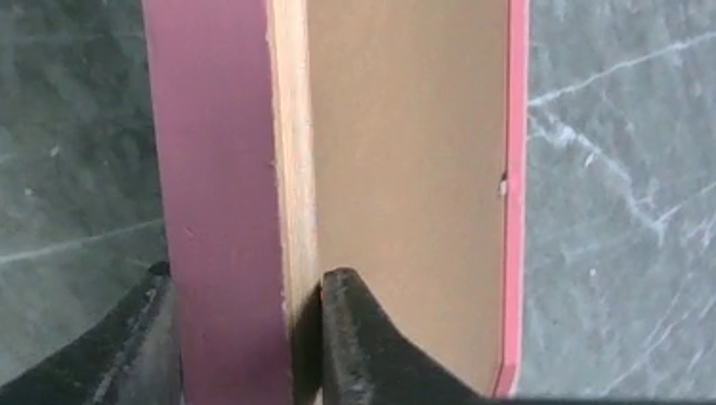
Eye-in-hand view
(1) Please report the distance between the lens and point (598, 268).
[A] 79 millimeters
[B] 151 millimeters
[C] 289 millimeters
[D] 550 millimeters
Solution: D
(2) How far does point (228, 132) sit from point (289, 79)?
Solution: 13 millimeters
(3) For point (249, 228) and point (115, 18), whose distance to the camera is larger?
[A] point (115, 18)
[B] point (249, 228)
Solution: A
(4) Tell me the distance between the camera and point (58, 115).
[A] 502 millimeters
[B] 296 millimeters
Solution: B
(5) Give the depth of point (228, 132) relative to the camera.
[A] 256 millimeters
[B] 120 millimeters
Solution: B
(6) Point (249, 228) is how far from point (598, 268)?
[A] 238 millimeters
[B] 461 millimeters
Solution: B
